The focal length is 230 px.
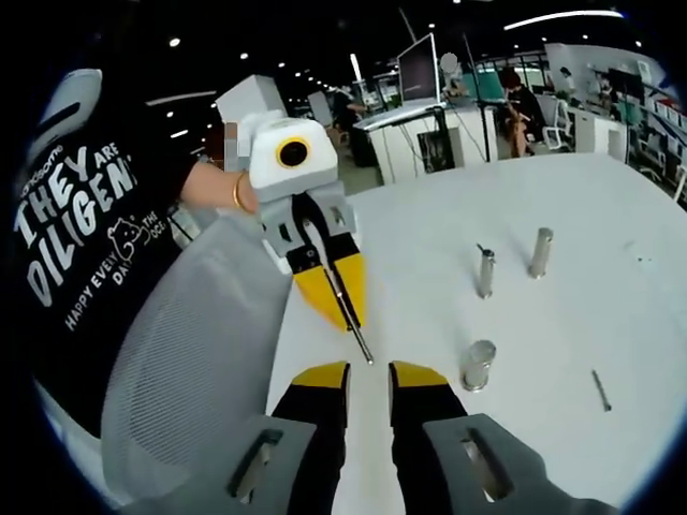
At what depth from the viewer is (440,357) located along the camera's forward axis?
200 mm

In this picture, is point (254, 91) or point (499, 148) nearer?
point (499, 148)

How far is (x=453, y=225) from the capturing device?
35.5cm

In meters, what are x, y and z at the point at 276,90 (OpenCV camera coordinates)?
(-1.655, -3.434, 3.387)

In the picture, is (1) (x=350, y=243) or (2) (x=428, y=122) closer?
(1) (x=350, y=243)

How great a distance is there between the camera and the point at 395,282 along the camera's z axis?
300mm

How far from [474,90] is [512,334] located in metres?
1.900

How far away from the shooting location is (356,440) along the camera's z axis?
15.9 centimetres

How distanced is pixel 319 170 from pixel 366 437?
23.9 centimetres

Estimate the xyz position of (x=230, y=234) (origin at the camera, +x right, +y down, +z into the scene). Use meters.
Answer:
(-0.220, -0.046, 0.343)

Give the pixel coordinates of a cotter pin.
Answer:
(361,342)

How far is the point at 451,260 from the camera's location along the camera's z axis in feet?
0.978

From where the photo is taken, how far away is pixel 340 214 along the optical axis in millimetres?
180

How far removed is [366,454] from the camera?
0.477 feet

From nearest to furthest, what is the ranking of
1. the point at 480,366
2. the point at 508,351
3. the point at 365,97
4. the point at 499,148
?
the point at 480,366 < the point at 508,351 < the point at 499,148 < the point at 365,97

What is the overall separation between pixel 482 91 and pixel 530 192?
1508mm

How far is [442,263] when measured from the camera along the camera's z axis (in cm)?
29.8

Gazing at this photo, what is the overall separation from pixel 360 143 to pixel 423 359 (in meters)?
3.631
